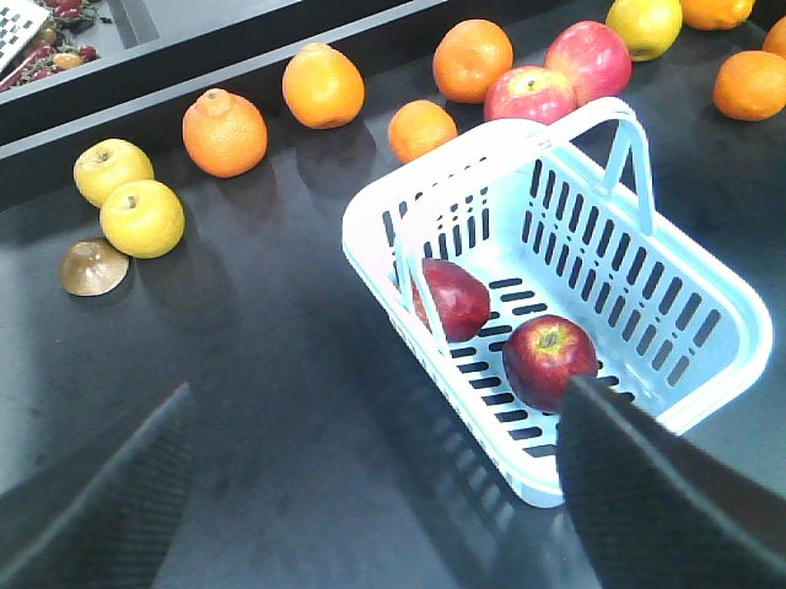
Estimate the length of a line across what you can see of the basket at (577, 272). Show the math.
Actual size ≈ 19.7 cm
Opposite edges: (429, 374), (661, 216)
Size in pixels = √((661 − 429)² + (374 − 216)²) = 281 px
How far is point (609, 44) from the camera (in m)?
0.647
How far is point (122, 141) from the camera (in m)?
0.692
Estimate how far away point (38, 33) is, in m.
0.903
